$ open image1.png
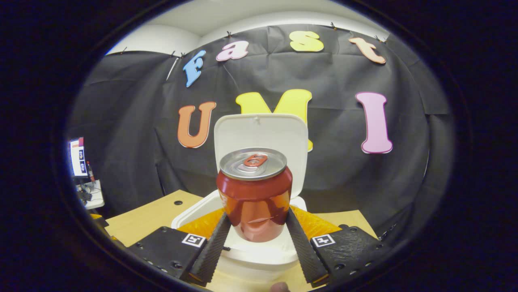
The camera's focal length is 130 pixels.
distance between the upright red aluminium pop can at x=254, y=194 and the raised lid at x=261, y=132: 7 inches
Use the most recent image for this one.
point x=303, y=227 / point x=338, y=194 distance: 21 inches
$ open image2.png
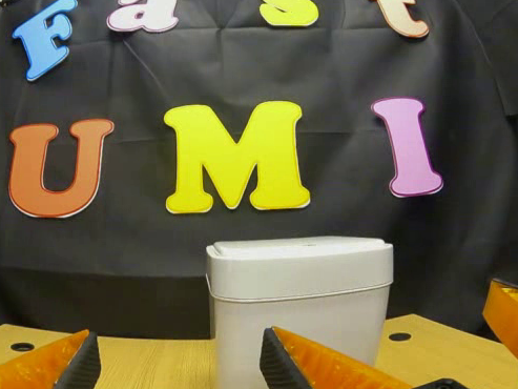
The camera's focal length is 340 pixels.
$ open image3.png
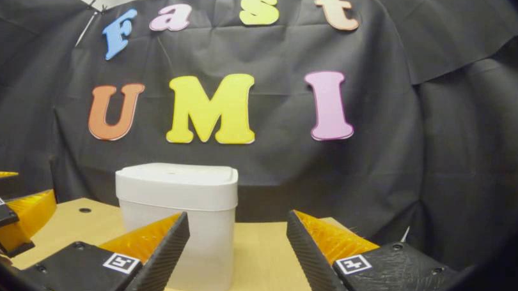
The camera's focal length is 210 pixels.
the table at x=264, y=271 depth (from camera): 17 inches
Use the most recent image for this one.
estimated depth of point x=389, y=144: 28 inches
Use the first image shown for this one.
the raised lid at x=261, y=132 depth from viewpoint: 10 inches
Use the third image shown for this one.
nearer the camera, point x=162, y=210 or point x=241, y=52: point x=162, y=210
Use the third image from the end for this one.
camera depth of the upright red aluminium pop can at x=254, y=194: 3 inches
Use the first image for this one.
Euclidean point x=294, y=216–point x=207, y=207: 7 inches
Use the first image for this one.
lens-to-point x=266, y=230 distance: 4 inches
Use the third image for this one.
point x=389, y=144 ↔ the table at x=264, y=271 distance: 27 inches
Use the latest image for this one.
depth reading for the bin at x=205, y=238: 11 inches
